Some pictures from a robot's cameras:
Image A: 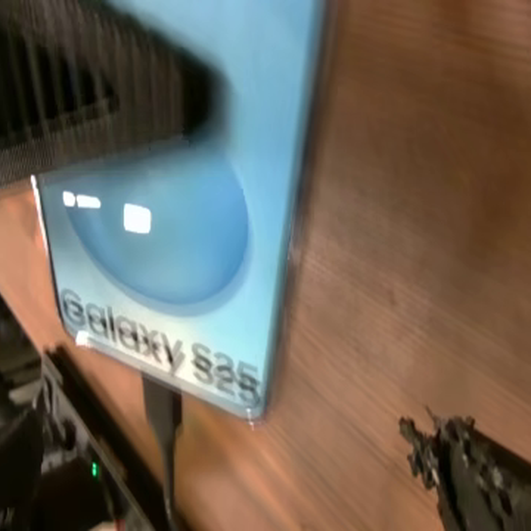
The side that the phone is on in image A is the left.
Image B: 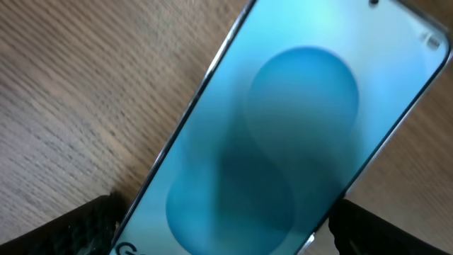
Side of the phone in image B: right.
